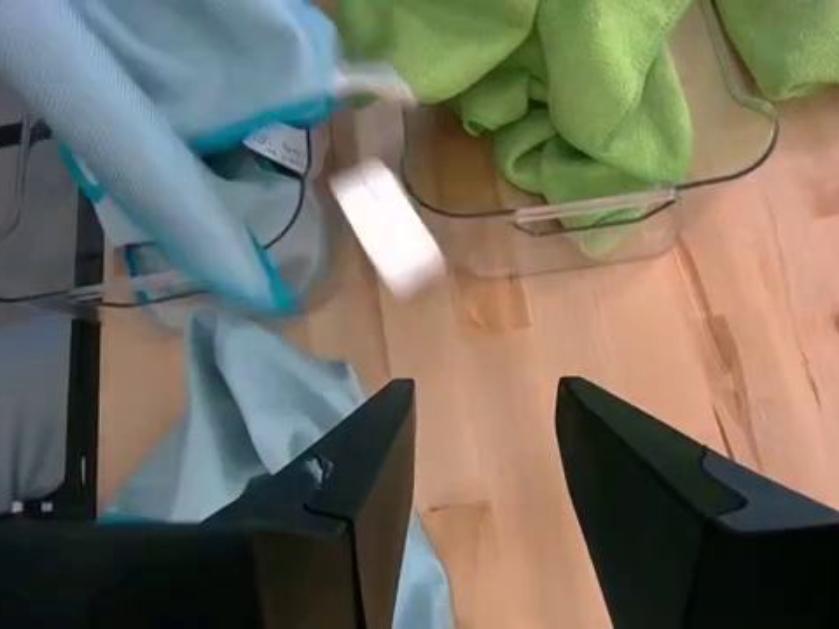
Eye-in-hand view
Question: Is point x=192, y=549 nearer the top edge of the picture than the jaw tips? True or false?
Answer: False.

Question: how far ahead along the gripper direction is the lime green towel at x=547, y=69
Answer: Roughly 0.234 metres.

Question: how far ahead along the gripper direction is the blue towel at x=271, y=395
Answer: Roughly 0.152 metres.

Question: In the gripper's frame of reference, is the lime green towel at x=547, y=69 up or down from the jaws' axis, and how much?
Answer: Go 0.072 metres up.

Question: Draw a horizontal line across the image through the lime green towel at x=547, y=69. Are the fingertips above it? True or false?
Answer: False.

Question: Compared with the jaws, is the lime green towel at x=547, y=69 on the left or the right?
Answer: For the lime green towel at x=547, y=69, it's right.

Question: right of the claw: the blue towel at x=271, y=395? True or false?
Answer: false

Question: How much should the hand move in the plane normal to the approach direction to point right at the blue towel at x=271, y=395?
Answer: You'd move 0.097 metres left and 0.081 metres down.

